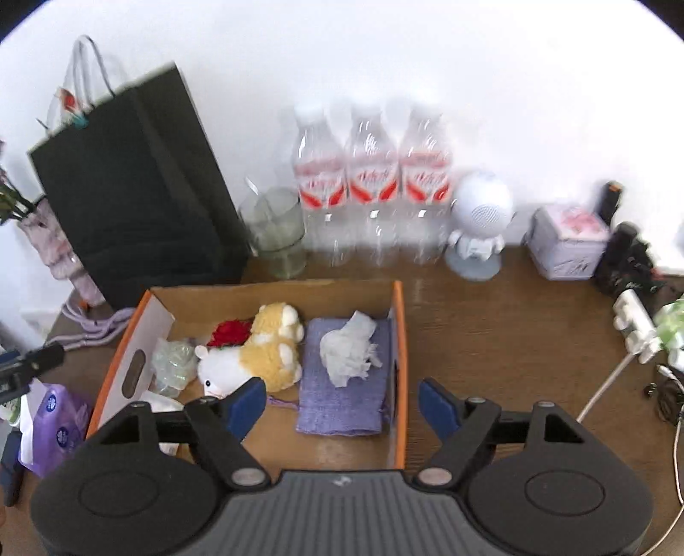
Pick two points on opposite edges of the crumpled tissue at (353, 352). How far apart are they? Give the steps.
Actual span ≈ 5.6 cm
Opposite edges: (336, 329), (367, 371)
Span in pixels = sqrt((367 - 336)^2 + (371 - 329)^2) = 52 px
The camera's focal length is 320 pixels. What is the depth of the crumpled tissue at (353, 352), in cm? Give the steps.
Distance from the camera = focal length * actual span / span in pixels = 320 * 5.6 / 52 = 34.5 cm
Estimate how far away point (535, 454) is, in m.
0.057
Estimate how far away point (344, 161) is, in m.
0.336
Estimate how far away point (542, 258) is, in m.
0.386
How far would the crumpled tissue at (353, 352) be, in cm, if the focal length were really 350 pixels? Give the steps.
Distance from the camera = focal length * actual span / span in pixels = 350 * 5.6 / 52 = 37.7 cm
